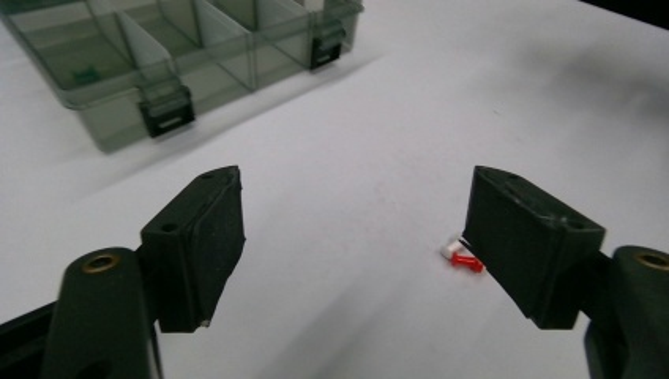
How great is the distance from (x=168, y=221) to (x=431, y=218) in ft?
0.452

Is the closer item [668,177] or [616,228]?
[616,228]

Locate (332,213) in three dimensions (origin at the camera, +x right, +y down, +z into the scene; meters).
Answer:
(-0.001, 0.012, 0.175)

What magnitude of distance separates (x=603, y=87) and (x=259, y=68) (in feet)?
0.921

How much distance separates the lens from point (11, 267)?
0.141 metres

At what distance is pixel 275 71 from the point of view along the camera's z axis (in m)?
0.230

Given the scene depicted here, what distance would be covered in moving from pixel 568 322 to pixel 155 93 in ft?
0.624

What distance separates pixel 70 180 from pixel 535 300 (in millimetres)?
204

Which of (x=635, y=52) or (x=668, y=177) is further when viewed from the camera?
(x=635, y=52)

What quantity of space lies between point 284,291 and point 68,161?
0.444 feet

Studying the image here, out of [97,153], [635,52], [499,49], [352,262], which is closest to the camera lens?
[352,262]

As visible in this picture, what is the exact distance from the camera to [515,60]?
296mm

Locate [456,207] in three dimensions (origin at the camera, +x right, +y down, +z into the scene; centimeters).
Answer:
(6.6, 1.0, 18.6)

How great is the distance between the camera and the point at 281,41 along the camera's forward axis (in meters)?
0.217

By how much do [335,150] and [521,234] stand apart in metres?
0.134

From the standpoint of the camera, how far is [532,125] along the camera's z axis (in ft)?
0.787

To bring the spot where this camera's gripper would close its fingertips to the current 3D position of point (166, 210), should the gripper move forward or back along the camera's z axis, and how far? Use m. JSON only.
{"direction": "back", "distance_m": 0.031}

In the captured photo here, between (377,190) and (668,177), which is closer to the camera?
(377,190)

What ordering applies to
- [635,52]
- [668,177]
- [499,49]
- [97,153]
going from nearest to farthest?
1. [97,153]
2. [668,177]
3. [499,49]
4. [635,52]

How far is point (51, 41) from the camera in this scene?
239 millimetres

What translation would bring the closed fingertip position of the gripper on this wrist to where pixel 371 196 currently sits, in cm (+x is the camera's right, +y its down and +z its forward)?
(1.5, 0.8, 7.7)

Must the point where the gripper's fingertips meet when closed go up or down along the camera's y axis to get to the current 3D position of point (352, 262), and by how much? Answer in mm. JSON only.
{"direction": "down", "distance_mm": 39}

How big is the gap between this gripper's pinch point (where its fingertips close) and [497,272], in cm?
5.0

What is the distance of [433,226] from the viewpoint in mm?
177

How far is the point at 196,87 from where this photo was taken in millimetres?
193

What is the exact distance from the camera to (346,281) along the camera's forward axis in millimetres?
153

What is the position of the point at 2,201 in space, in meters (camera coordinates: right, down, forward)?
(-0.156, 0.005, 0.160)
